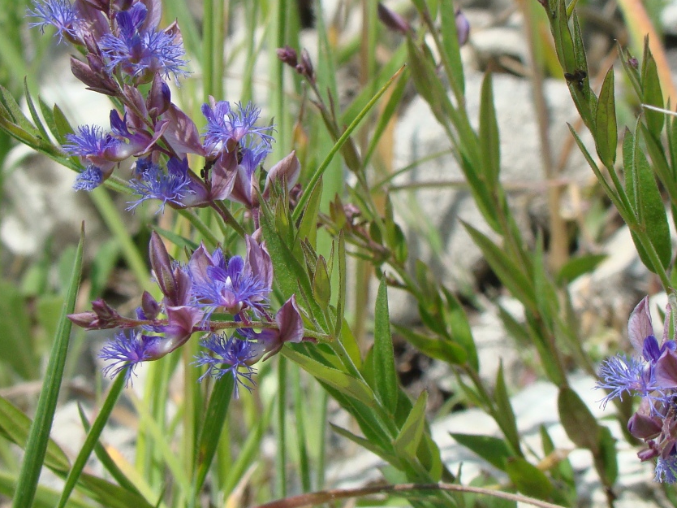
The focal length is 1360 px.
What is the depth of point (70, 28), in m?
0.212
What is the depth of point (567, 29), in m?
0.207
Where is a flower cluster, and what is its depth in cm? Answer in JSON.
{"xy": [169, 173], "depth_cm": 21.1}
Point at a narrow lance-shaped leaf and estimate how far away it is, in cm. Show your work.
Position in the image: (384, 353)
Endpoints: (380, 280), (388, 412)
Apparent size = √((388 - 380)² + (412 - 280)²) = 132 px
Actual size ≈ 2.2 cm
Depth = focal length × actual size / apparent size = 1360 × 2.2 / 132 = 22.7 cm
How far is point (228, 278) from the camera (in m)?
0.202
